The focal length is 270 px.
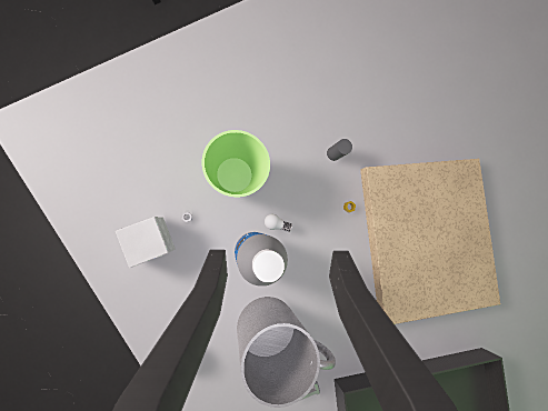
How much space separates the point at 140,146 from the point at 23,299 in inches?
48.83

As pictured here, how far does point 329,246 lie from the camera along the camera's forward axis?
1.377 feet

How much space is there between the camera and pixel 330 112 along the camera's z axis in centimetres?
43.5

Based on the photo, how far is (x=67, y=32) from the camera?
1.220 meters

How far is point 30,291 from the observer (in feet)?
3.704

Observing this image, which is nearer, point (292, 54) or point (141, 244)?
point (141, 244)

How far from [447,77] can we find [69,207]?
637 millimetres

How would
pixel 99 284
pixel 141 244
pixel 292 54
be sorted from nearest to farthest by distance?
pixel 141 244
pixel 99 284
pixel 292 54

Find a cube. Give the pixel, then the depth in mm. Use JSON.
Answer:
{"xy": [145, 241], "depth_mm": 328}

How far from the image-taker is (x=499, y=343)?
1.514 feet

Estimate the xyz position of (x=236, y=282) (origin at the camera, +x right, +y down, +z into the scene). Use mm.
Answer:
(-55, 113, 391)

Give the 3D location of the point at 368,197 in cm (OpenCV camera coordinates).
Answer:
(14.7, -1.3, 42.0)

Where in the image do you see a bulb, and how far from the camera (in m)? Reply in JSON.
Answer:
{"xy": [277, 223], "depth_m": 0.385}

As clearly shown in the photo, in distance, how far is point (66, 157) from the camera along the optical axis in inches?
14.26

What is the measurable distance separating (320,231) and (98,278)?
0.320 metres

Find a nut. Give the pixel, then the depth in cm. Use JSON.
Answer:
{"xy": [346, 207], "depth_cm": 42.0}

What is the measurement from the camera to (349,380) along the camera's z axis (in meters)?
0.400

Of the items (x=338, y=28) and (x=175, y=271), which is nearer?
(x=175, y=271)

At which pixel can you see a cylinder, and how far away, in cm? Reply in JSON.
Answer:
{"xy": [339, 149], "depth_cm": 38.8}

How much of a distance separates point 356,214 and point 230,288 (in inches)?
8.84

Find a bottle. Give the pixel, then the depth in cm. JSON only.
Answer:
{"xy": [262, 261], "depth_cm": 25.8}

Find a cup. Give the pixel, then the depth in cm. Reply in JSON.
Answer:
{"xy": [236, 163], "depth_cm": 39.8}

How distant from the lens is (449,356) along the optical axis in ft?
1.441
